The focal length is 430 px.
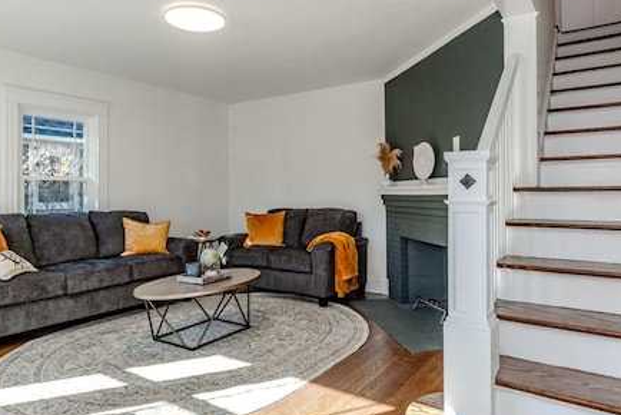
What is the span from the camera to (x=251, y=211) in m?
6.15

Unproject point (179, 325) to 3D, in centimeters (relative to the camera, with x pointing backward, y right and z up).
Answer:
(-365, -111, -99)

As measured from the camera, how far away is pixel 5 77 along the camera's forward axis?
3.92m

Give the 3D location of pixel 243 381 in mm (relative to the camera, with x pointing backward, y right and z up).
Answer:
(-2619, -402, -1040)

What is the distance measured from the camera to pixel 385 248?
5.00 m

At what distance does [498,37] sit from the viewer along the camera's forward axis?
119 inches

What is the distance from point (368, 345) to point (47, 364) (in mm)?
2202

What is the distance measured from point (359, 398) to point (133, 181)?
380cm

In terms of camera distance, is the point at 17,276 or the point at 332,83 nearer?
the point at 17,276

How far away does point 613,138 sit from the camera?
8.69ft

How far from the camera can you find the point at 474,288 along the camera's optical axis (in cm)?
168

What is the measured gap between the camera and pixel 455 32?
351 cm

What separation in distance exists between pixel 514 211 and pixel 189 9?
8.30ft

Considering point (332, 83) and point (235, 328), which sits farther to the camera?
point (332, 83)

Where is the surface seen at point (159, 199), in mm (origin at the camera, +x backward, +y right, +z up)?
(-5351, -1891, 105)

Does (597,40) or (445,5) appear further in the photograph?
(597,40)

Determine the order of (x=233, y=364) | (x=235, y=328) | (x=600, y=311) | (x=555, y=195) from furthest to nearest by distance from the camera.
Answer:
1. (x=235, y=328)
2. (x=233, y=364)
3. (x=555, y=195)
4. (x=600, y=311)

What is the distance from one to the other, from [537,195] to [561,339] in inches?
38.0

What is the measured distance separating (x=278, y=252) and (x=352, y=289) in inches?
35.1

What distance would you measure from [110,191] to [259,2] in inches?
116

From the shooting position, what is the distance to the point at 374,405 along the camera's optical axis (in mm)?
2350

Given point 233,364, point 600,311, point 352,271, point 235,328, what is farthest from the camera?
point 352,271

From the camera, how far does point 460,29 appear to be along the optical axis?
3.45 metres
